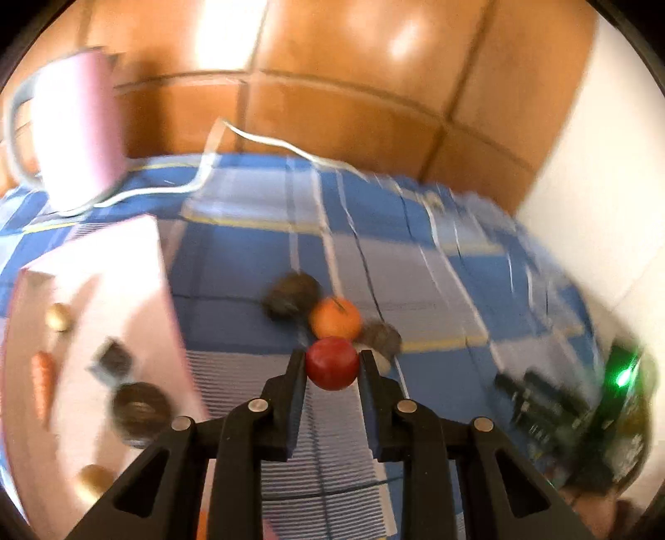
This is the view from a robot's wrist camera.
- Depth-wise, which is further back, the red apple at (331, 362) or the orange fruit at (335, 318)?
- The orange fruit
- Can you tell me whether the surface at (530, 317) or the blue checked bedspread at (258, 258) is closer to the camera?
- The blue checked bedspread at (258, 258)
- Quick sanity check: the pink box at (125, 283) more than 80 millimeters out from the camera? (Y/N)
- Y
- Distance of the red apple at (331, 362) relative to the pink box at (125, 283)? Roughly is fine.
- 206 millimeters
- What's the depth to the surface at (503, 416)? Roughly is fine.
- 185 millimeters
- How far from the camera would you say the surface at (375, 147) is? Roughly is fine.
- 445 millimeters
